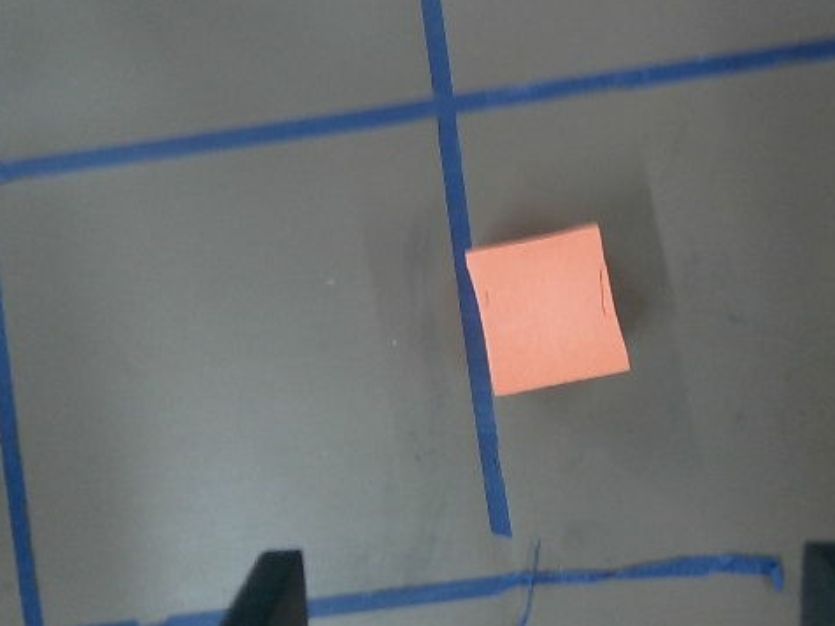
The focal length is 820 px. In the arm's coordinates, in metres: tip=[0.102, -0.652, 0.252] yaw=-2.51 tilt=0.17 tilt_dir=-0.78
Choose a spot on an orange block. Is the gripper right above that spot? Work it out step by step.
Orange block: at (544, 297)
Where the gripper would land: (531, 418)
Offset right in the picture: about 0.007 m
Offset up in the picture: about 0.058 m
Picture right, in the arm's axes = (cos(yaw), sin(yaw)) = (cos(-2.51), sin(-2.51)) = (-0.807, -0.590)
Picture up, in the arm's axes = (-sin(yaw), cos(yaw)) = (0.590, -0.807)
Move = offset right * picture right + offset up * picture up = 0.007 * (-0.807, -0.590) + 0.058 * (0.590, -0.807) = (0.029, -0.051) m
Goal = tip + move = (0.102, -0.652) + (0.029, -0.051) = (0.131, -0.703) m
Length of the move = sqrt(0.029^2 + (-0.051)^2) = 0.059 m
Lined up (within 0.02 m)? 0.059 >= 0.02, so no
